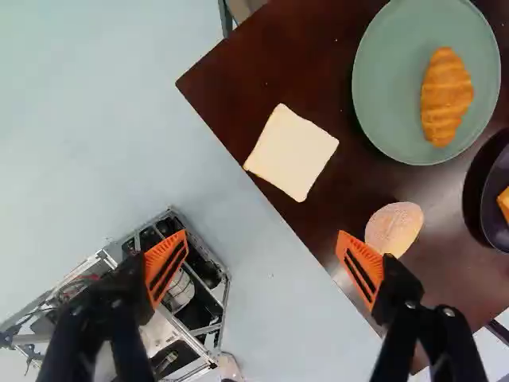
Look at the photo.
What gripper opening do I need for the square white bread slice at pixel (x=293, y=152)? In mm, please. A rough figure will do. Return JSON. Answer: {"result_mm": 111}
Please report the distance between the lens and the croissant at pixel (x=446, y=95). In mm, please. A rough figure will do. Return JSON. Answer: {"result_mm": 261}
